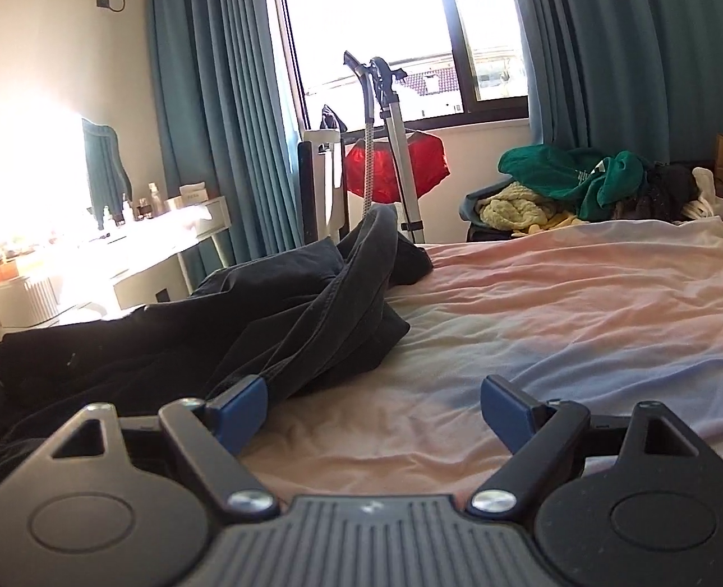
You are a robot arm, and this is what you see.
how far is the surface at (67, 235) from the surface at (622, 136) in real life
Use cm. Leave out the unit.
216.9
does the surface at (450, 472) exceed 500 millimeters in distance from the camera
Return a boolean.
False
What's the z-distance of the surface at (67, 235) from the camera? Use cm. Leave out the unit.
118.6
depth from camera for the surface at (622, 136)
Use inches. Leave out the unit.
55.2
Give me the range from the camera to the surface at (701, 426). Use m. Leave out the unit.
0.227
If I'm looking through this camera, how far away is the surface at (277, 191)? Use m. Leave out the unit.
1.917
